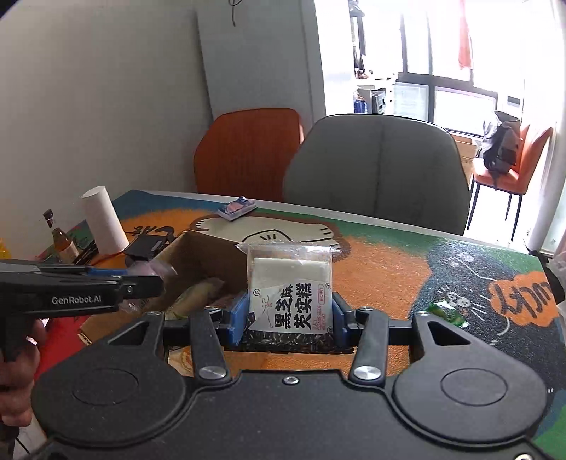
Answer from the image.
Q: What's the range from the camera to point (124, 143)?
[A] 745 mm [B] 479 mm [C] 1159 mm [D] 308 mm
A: A
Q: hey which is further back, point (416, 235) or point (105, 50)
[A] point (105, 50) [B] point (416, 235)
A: A
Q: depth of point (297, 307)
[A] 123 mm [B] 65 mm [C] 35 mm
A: A
